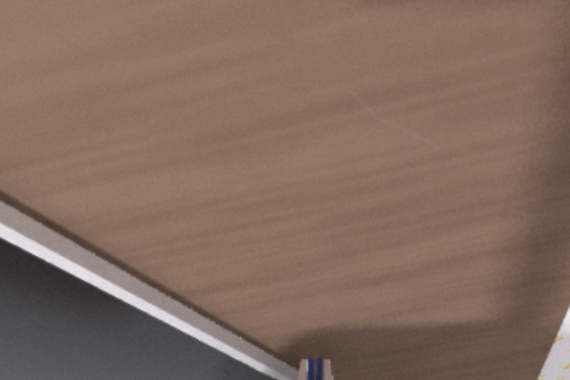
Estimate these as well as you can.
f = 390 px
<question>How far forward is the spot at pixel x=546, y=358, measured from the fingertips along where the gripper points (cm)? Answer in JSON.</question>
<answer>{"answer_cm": 1.6}</answer>
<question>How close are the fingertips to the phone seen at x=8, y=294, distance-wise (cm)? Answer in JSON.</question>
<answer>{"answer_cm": 9.3}</answer>
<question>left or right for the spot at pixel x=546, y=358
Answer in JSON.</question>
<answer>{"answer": "right"}</answer>
